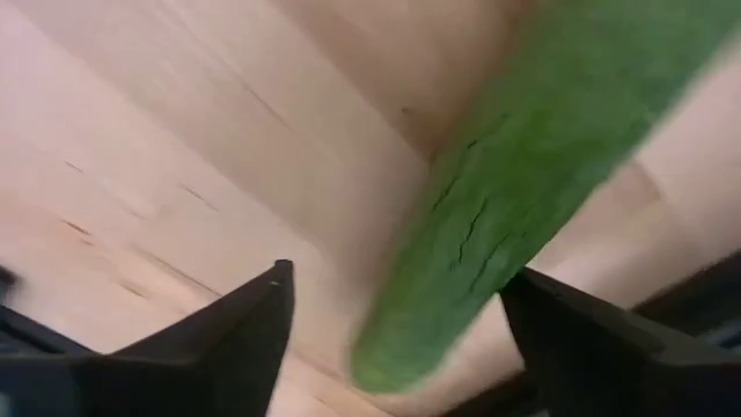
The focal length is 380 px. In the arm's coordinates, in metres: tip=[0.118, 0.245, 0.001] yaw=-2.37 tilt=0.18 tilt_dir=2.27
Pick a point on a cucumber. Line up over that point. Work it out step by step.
Cucumber: pixel (522, 198)
Going straight down, the gripper lands at: (402, 273)
Gap right in the image ≈ 0.026 m
Gap up in the image ≈ 0.029 m
Image right, in the arm's axes = (cos(yaw), sin(yaw)) = (cos(-2.37), sin(-2.37)) = (-0.717, -0.697)
Image up, in the arm's axes = (-sin(yaw), cos(yaw)) = (0.697, -0.717)
Move = gap right · image right + gap up · image up = 0.026 · (-0.717, -0.697) + 0.029 · (0.697, -0.717) = (0.002, -0.039) m
Goal = tip + move = (0.118, 0.245) + (0.002, -0.039) = (0.120, 0.206) m
Length of the move = √(0.002² + (-0.039)²) = 0.039 m
Lined up before moving (within 0.02 m)? 0.039 ≥ 0.02, so no
